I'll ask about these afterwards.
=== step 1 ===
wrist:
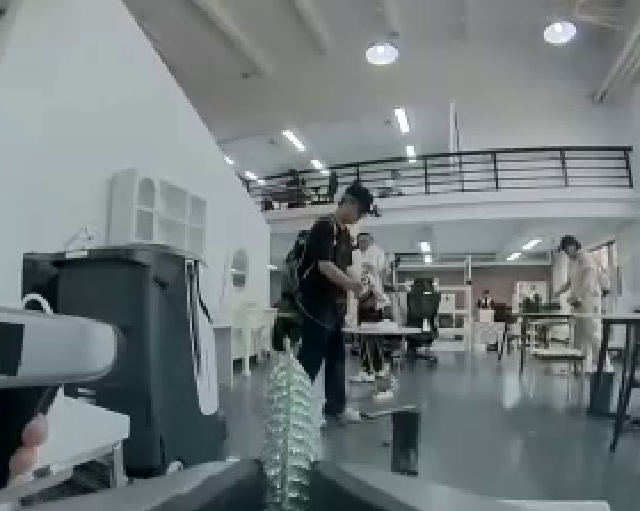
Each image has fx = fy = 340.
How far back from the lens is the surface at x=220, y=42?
577 cm.
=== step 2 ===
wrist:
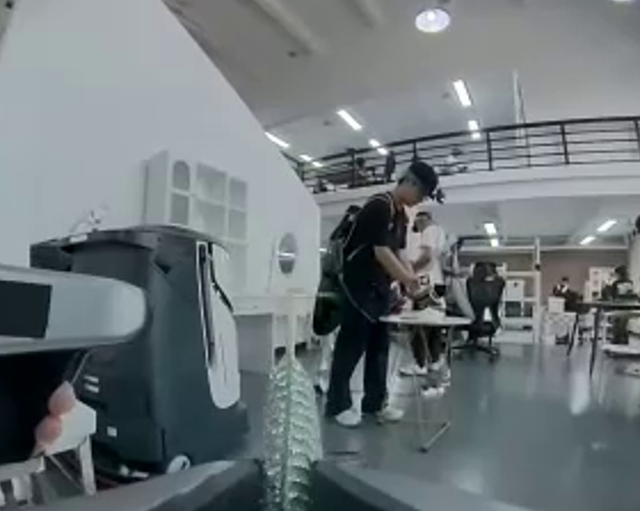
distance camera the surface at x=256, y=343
290 cm.
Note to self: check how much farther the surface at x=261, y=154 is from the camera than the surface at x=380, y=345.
186 cm.
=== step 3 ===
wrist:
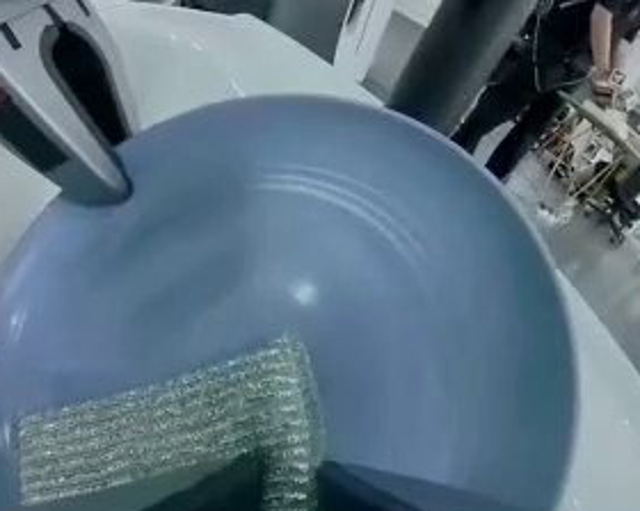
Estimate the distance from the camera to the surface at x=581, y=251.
212 cm.
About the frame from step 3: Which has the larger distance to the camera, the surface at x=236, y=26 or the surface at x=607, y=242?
The surface at x=607, y=242.
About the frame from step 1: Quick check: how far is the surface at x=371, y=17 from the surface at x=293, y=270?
566 cm.
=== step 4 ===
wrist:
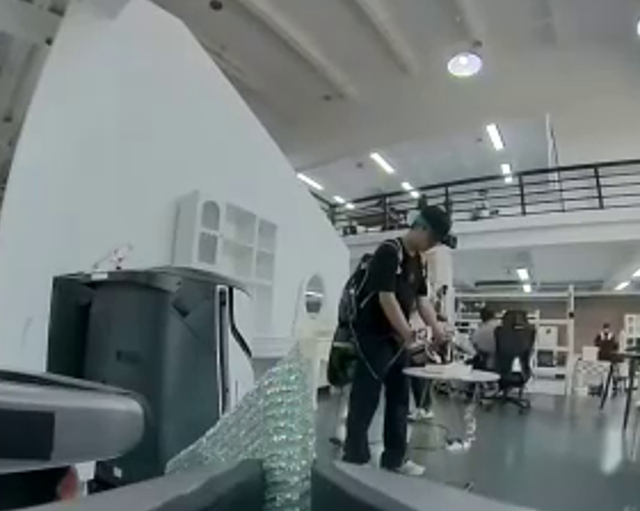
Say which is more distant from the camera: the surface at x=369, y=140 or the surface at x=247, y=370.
The surface at x=369, y=140.
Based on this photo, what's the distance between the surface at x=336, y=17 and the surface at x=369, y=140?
240 cm.
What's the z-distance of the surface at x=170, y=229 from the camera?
256 cm.
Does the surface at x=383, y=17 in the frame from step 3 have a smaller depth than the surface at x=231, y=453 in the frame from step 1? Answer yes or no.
Yes.
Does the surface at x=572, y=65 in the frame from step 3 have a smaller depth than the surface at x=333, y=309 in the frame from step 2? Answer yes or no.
Yes.
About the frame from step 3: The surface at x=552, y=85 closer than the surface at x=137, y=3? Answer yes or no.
No.
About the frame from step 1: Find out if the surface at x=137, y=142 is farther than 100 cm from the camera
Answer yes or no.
Yes.
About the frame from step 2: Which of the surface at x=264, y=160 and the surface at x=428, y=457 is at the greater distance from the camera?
The surface at x=264, y=160.
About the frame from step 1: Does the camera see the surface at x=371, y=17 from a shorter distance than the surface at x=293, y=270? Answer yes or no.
No.
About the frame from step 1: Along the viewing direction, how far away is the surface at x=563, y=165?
530 cm.
